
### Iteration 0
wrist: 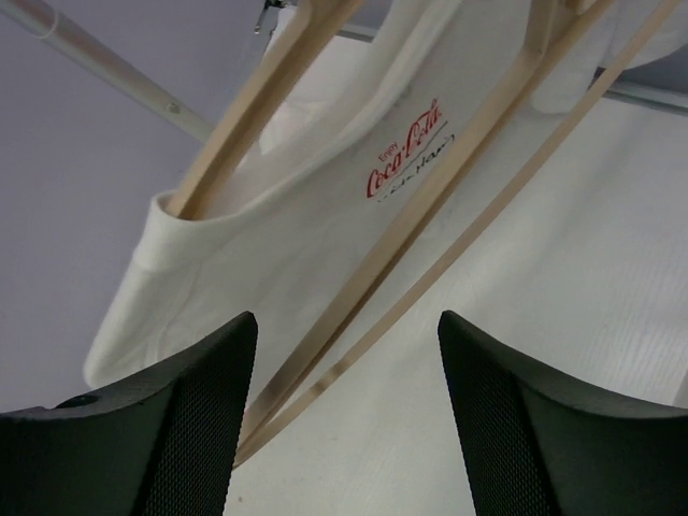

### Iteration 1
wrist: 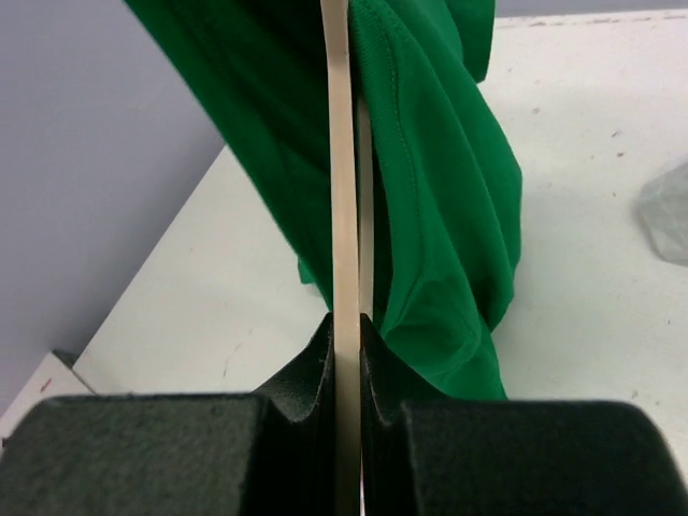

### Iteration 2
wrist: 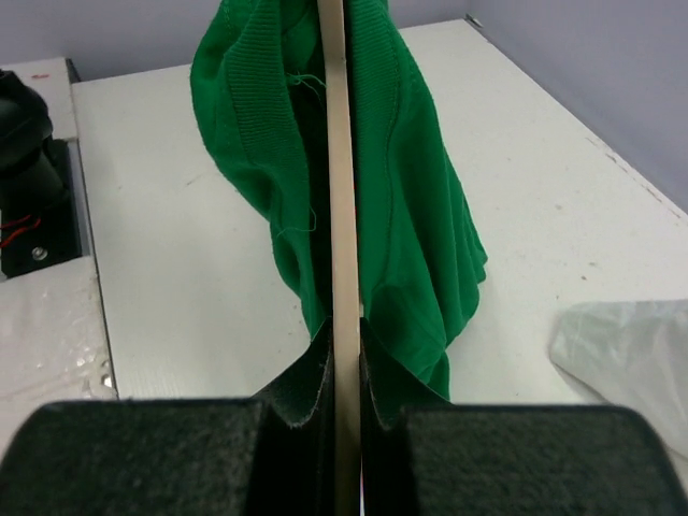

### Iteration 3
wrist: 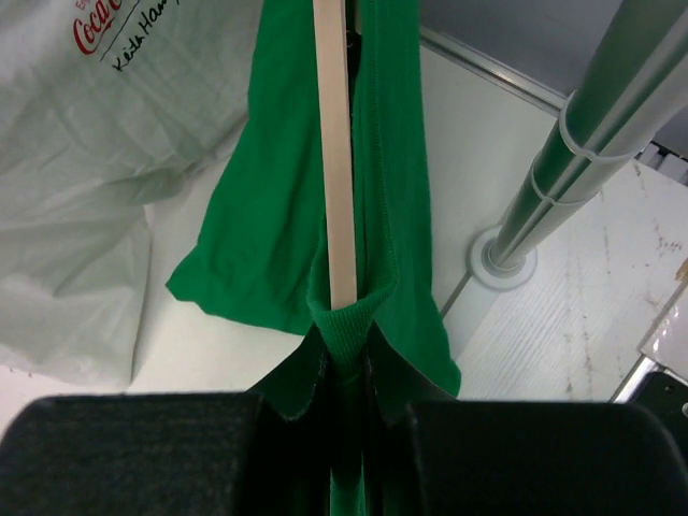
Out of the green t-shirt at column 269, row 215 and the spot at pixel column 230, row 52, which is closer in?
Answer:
the spot at pixel column 230, row 52
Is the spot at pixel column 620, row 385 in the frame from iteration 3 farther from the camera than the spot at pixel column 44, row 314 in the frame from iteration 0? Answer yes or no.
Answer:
no
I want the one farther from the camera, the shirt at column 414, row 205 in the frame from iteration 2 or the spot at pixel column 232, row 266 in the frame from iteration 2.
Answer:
the spot at pixel column 232, row 266 in the frame from iteration 2
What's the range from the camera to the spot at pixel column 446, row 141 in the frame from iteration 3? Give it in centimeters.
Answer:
40.8 cm
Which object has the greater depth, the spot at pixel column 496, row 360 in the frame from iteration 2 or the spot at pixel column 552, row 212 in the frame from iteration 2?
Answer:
the spot at pixel column 552, row 212 in the frame from iteration 2
